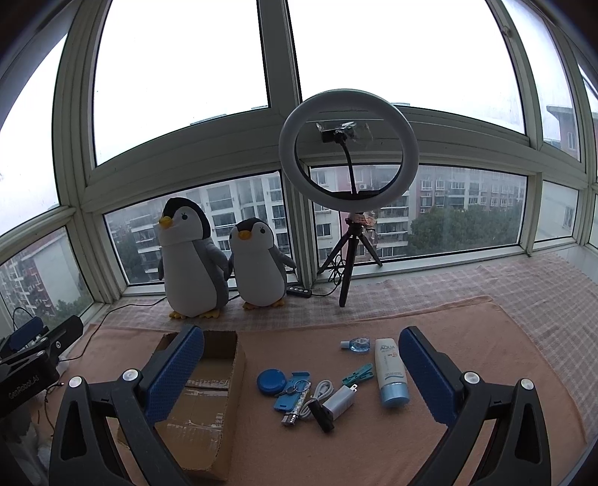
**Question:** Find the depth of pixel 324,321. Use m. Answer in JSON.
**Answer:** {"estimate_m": 0.49}

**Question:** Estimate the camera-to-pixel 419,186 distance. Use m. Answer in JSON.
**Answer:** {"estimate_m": 0.59}

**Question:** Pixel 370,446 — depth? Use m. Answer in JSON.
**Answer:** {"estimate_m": 0.21}

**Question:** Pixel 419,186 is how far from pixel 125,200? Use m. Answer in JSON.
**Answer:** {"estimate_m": 0.86}

